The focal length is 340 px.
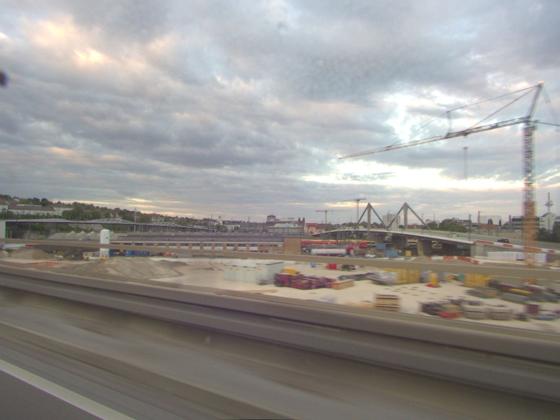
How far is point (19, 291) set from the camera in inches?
210

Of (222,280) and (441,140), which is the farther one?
(441,140)

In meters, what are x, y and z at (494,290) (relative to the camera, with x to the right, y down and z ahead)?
(27.67, 10.08, 46.27)

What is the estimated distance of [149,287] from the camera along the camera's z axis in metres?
50.7

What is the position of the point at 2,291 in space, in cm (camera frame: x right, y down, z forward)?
(-480, 135, 562)

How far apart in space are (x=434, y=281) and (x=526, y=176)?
26.3 metres

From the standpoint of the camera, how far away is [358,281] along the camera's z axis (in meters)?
59.5

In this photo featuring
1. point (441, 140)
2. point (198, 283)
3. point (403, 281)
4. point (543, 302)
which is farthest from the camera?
point (441, 140)

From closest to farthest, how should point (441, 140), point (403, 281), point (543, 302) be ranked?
point (543, 302)
point (403, 281)
point (441, 140)

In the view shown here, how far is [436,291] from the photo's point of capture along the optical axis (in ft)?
167

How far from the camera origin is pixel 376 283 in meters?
55.6

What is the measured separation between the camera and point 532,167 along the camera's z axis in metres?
62.5

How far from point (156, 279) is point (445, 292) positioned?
152ft

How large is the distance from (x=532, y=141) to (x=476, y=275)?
1053 inches

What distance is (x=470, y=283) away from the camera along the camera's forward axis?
5481cm

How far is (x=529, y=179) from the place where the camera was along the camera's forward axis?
62378 mm

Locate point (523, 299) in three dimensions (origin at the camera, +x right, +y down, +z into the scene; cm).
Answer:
(2912, 1032, 4307)

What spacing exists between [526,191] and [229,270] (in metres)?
54.5

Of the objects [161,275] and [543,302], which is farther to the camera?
[161,275]

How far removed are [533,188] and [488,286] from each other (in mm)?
20737

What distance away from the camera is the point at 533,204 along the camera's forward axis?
61.8 metres

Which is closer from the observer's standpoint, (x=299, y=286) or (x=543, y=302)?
(x=543, y=302)

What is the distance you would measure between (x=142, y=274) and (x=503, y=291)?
188 ft
